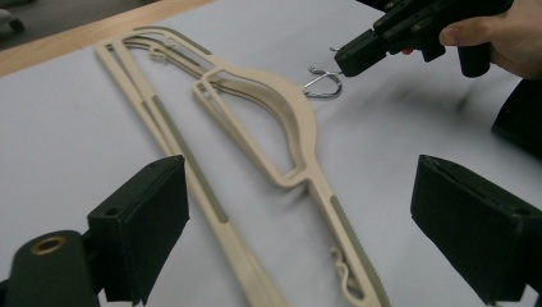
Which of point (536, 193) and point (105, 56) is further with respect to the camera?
point (105, 56)

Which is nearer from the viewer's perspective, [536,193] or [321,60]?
[536,193]

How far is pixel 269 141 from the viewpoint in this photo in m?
0.261

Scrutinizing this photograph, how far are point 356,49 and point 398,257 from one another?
0.176 meters

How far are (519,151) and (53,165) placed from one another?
431mm

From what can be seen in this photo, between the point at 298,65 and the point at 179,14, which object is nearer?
the point at 298,65

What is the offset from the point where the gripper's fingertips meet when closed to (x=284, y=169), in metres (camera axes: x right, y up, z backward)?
(0.002, -0.008, -0.130)

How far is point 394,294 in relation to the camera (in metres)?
0.183

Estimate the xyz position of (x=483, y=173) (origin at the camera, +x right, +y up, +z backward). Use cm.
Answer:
(19.7, -1.9, -25.2)

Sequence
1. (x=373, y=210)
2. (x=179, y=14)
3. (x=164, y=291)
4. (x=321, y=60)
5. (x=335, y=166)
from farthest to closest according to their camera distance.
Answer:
(x=179, y=14) → (x=321, y=60) → (x=335, y=166) → (x=373, y=210) → (x=164, y=291)

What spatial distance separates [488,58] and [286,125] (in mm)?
200

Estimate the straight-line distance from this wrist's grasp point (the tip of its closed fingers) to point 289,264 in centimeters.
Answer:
10.6

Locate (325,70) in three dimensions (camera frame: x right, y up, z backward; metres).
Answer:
(0.067, 0.099, -0.336)

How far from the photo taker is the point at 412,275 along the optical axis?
192 mm

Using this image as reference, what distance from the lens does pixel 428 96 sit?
1.046 ft

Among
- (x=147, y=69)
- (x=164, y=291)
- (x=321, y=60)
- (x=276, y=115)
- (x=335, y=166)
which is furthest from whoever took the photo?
(x=321, y=60)

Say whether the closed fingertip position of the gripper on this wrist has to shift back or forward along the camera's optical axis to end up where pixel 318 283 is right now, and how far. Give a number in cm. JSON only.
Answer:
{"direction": "forward", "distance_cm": 7.3}

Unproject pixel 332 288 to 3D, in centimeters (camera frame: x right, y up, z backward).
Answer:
(4.2, -9.0, -18.4)

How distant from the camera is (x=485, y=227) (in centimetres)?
6.8

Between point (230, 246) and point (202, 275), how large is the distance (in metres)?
0.026

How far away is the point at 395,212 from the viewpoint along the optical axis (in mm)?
222

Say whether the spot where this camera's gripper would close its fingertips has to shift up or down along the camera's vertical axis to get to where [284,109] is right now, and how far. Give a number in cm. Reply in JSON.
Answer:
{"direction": "up", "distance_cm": 5.1}

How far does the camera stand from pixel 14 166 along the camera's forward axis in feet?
0.743

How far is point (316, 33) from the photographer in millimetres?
392

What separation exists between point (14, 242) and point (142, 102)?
0.497 feet

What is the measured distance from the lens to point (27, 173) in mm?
223

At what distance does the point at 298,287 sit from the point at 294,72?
238 mm
